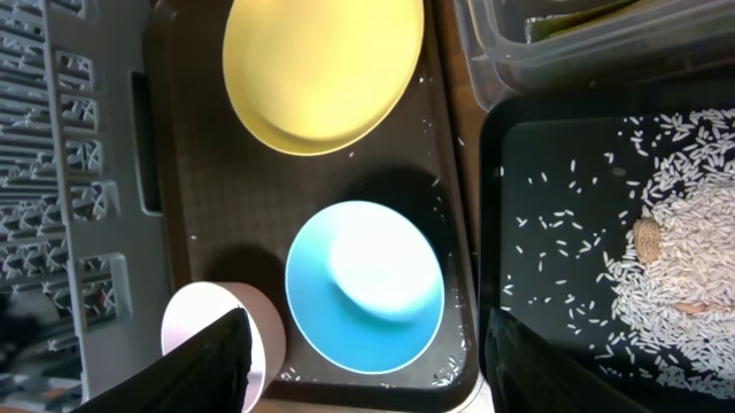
Operator: How much is the width of the blue bowl in metres? Leave out the unit.
Robot: 0.117
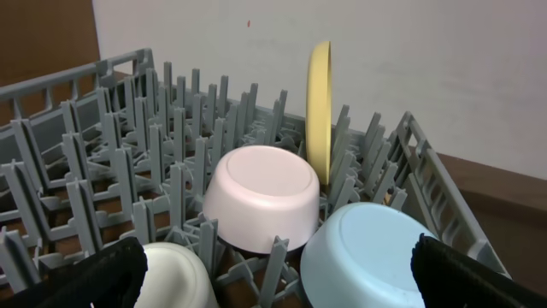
Operator: How much is the width of the white bowl at (261, 197) in metres? Leave out the unit.
Robot: 0.101
